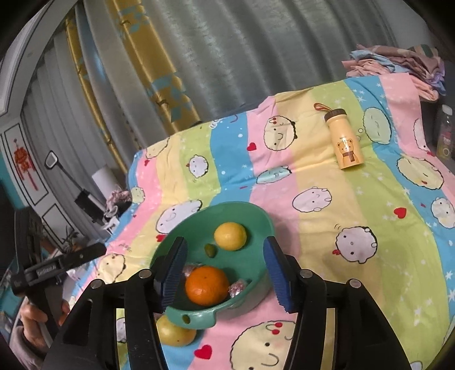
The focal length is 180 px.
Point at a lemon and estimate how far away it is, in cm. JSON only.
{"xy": [230, 236], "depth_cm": 29.6}
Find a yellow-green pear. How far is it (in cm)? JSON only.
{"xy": [175, 332], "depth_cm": 17.0}
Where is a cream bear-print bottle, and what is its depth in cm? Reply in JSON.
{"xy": [344, 142], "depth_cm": 31.9}
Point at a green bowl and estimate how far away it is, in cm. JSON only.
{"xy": [256, 211], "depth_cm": 27.6}
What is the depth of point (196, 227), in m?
0.336
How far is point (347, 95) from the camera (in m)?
0.343
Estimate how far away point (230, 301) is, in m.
0.155
